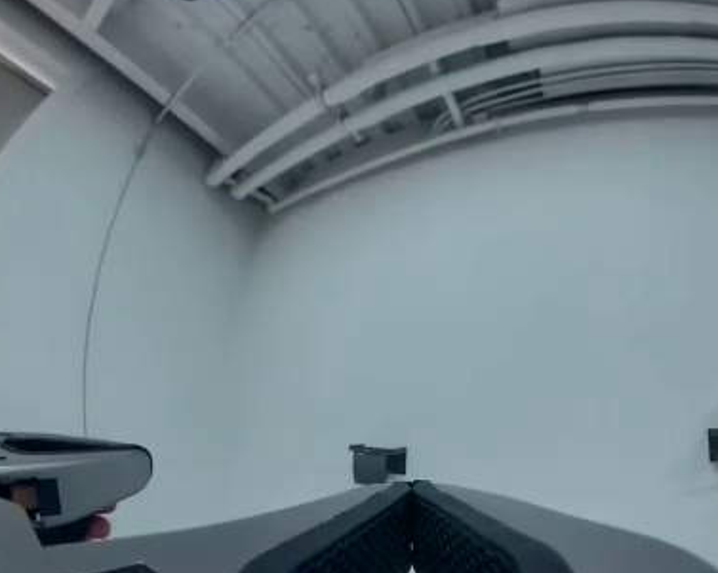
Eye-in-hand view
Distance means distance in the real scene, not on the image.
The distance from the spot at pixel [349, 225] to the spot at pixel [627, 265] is 1.27 metres.
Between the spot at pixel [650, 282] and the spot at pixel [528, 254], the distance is 0.44 metres.
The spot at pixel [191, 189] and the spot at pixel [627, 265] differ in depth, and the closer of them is the spot at pixel [627, 265].
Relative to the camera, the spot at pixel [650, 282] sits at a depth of 0.66 metres.
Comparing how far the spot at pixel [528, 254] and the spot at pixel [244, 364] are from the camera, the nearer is the spot at pixel [528, 254].
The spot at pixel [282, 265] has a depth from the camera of 1.72 metres.
